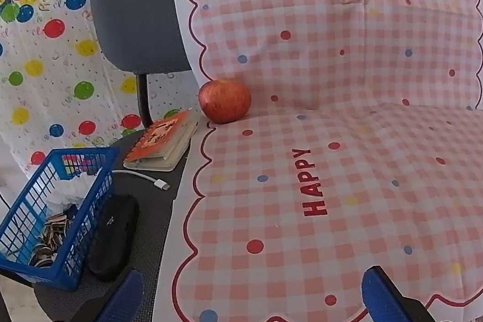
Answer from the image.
- the red apple at (224, 101) grip opening (mm): 79
- Euclidean distance the small book at (163, 144) to the blue basket at (16, 236) (mm): 215
